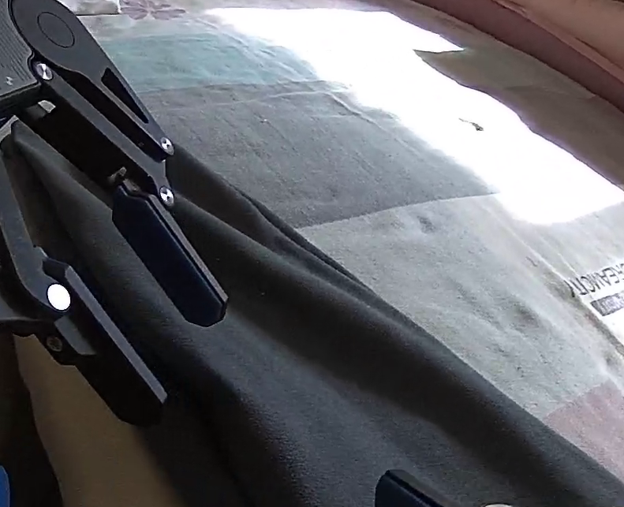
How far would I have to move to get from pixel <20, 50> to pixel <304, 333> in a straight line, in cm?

17.2cm

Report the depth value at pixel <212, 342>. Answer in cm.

24.9cm

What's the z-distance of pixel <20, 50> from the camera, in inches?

6.7in

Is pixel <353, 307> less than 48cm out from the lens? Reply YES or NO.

YES

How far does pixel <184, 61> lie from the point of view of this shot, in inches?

23.0in

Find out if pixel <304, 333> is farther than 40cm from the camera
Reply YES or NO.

NO

